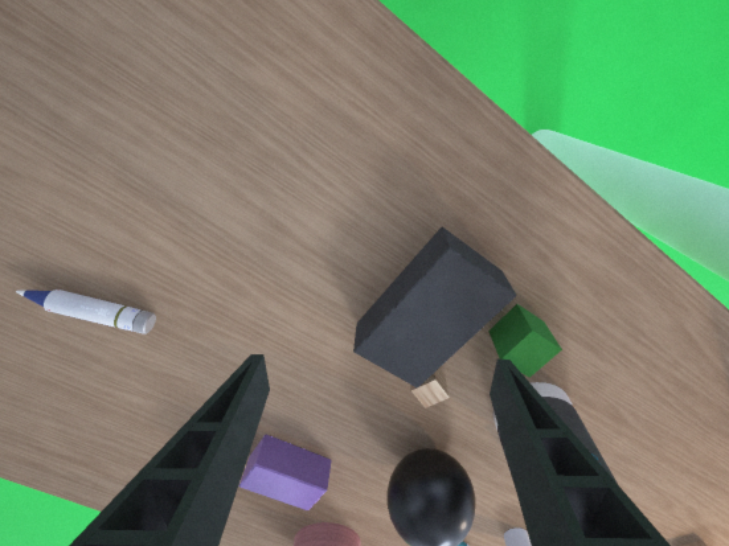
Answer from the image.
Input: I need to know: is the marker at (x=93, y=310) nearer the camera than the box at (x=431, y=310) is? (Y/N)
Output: N
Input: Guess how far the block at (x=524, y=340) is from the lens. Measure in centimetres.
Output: about 23.5 centimetres
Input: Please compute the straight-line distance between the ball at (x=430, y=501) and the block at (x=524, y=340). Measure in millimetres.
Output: about 147 millimetres
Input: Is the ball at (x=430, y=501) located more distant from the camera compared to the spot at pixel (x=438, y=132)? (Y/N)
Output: Y
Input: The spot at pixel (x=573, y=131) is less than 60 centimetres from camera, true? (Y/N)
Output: N
